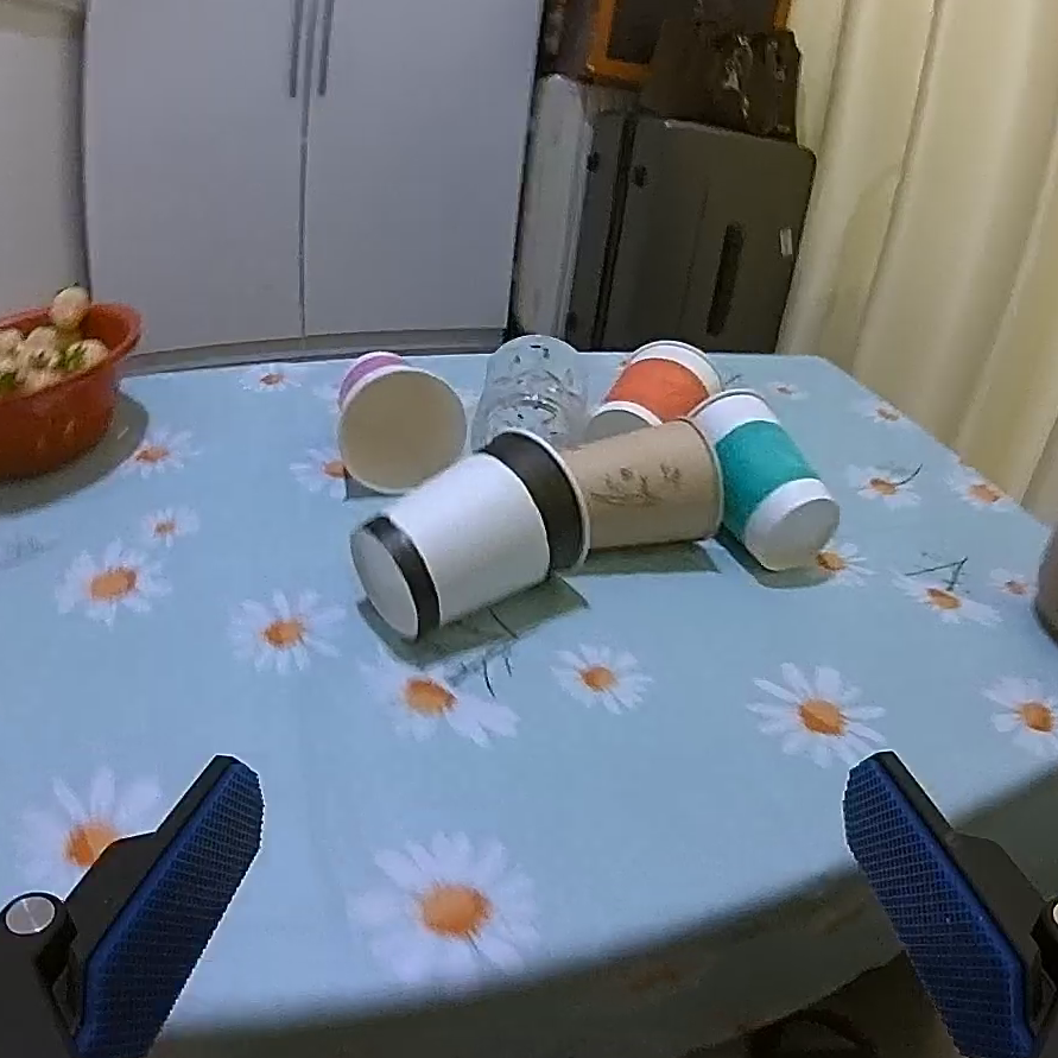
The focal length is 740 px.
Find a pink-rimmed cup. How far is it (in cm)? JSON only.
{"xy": [398, 419], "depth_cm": 39.9}
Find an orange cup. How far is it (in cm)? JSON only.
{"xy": [663, 386], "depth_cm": 44.8}
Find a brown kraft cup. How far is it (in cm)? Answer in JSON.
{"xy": [651, 485], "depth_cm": 36.6}
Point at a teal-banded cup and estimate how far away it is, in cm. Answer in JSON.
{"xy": [766, 479], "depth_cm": 38.1}
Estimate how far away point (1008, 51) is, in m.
0.779
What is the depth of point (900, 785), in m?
0.094
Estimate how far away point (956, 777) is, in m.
0.287
